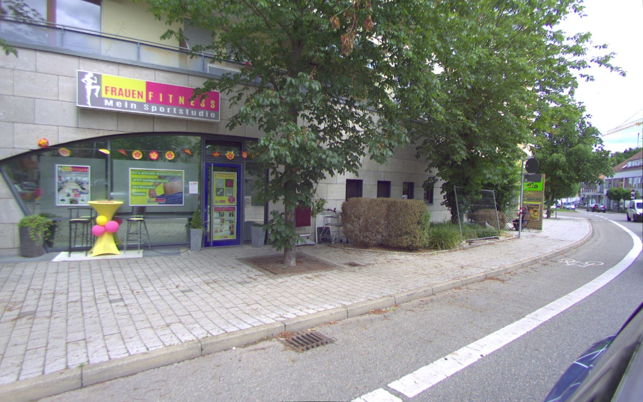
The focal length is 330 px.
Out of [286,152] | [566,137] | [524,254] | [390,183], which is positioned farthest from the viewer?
[566,137]

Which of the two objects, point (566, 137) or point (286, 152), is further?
point (566, 137)

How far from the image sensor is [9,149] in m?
6.85

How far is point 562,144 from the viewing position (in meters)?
27.9

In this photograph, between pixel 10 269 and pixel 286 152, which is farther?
pixel 10 269

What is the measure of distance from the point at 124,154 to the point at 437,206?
39.8ft

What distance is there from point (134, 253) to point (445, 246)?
846 cm

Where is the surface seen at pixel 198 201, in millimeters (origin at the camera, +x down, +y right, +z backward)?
(104, -3107, -8679)

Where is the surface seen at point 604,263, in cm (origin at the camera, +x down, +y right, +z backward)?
(163, 738, -852)

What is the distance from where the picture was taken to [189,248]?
327 inches

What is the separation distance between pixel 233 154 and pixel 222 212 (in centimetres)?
153

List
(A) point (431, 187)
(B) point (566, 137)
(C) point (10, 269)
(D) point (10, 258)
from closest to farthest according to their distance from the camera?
(C) point (10, 269), (D) point (10, 258), (A) point (431, 187), (B) point (566, 137)

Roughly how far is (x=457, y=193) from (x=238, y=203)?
23.8 ft

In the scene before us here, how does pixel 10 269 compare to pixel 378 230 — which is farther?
pixel 378 230

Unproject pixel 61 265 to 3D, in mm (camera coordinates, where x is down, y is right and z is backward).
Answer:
(1229, -4799, -6236)

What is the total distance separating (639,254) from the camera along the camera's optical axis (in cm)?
997

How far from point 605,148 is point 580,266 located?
25460 millimetres

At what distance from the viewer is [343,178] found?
10978mm

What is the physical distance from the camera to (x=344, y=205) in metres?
9.59

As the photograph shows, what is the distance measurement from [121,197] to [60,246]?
1.74 meters

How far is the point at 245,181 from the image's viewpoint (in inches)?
364

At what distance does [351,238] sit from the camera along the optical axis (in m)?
9.57

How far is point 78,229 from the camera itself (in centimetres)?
754
